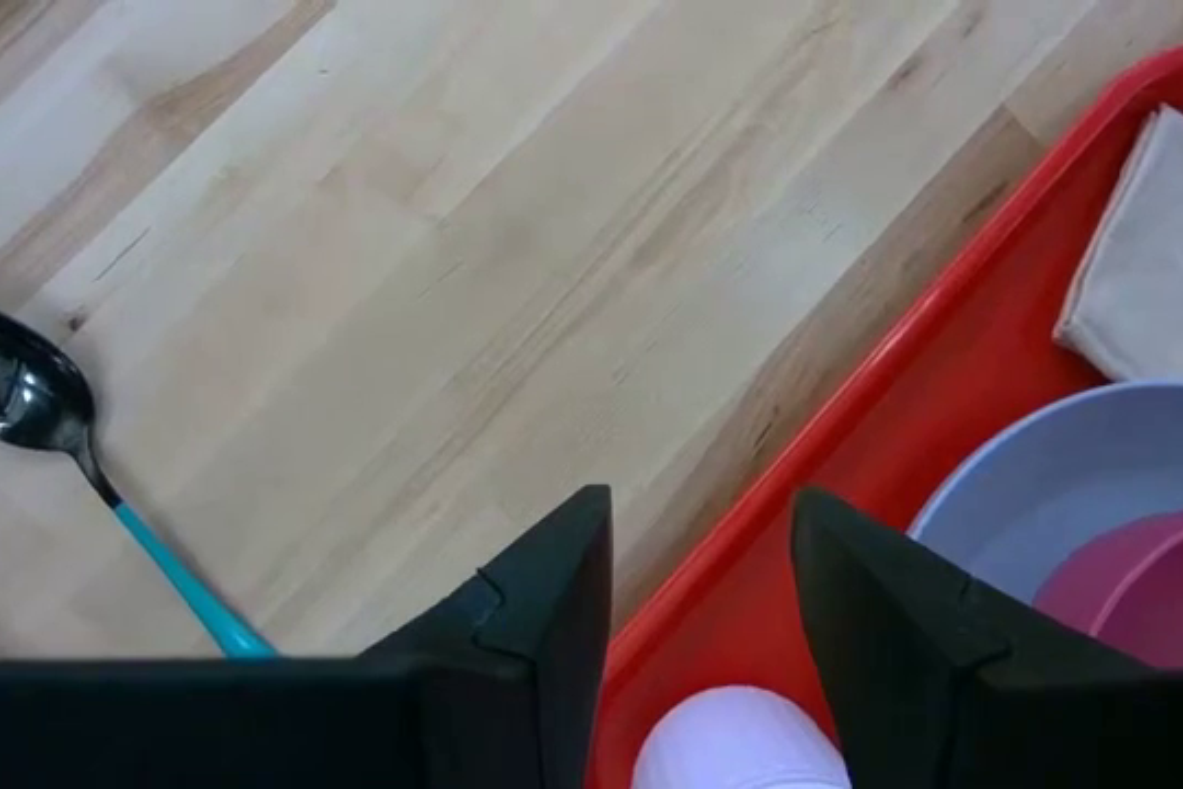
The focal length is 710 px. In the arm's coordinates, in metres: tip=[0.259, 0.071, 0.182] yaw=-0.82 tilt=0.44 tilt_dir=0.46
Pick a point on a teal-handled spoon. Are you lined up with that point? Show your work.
Teal-handled spoon: pixel (29, 399)
Spot straight below the gripper: (614, 477)
Offset right in the image: about -0.213 m
Offset up in the image: about 0.031 m
Image right, in the arm's axes = (cos(yaw), sin(yaw)) = (cos(-0.82), sin(-0.82)) = (0.682, -0.731)
Image up, in the arm's axes = (-sin(yaw), cos(yaw)) = (0.731, 0.682)
Move = offset right * image right + offset up * image up = -0.213 * (0.682, -0.731) + 0.031 * (0.731, 0.682) = (-0.123, 0.177) m
Goal = tip + move = (0.259, 0.071) + (-0.123, 0.177) = (0.136, 0.248) m
Distance to move = sqrt((-0.123)^2 + 0.177^2) = 0.216 m
Lined up (within 0.02 m)? 0.216 >= 0.02, so no
